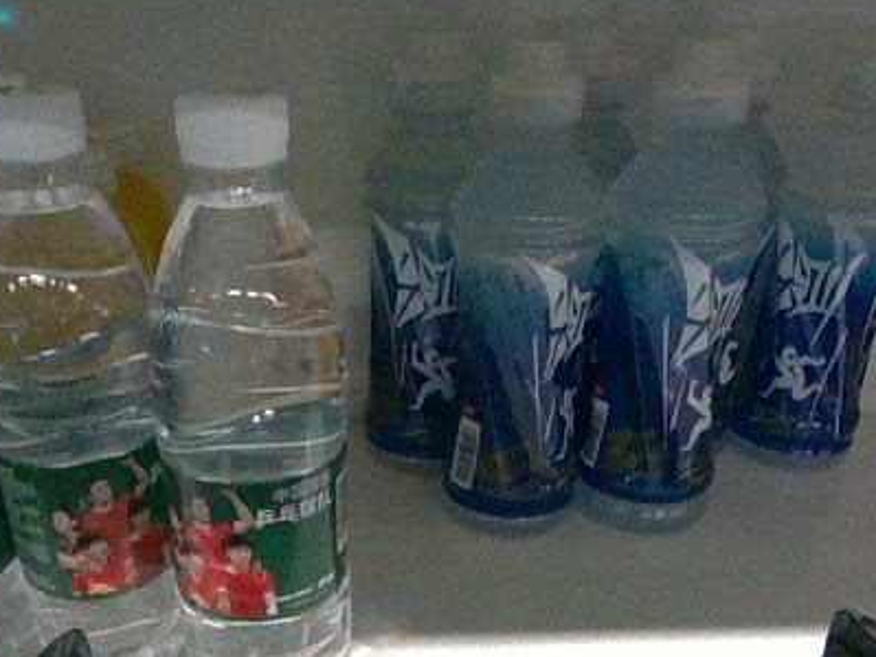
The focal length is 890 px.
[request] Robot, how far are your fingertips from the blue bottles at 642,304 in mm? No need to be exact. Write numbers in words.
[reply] Three hundred twenty-nine millimetres
